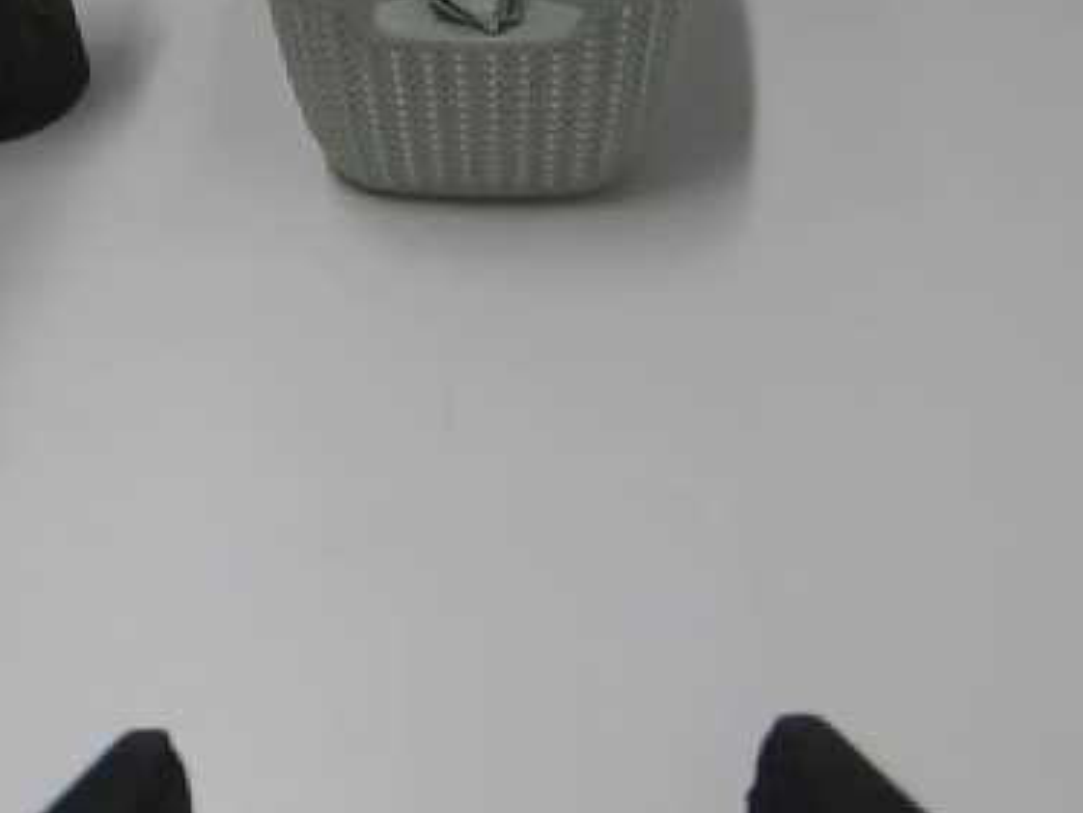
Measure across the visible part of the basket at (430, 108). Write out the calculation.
True size ≈ 12.8 cm
Edge pixels: (285, 49), (676, 49)
Size in pixels = 676 - 285 = 391 px
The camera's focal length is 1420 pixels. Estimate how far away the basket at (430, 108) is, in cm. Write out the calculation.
Distance = focal length × true size / size in pixels = 1420 × 12.8 / 391 = 46.5 cm
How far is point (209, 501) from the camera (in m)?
0.430
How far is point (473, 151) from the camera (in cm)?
48.7
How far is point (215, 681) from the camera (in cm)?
39.2
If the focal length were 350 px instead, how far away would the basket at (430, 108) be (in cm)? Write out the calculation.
Distance = focal length × true size / size in pixels = 350 × 12.8 / 391 = 11.5 cm
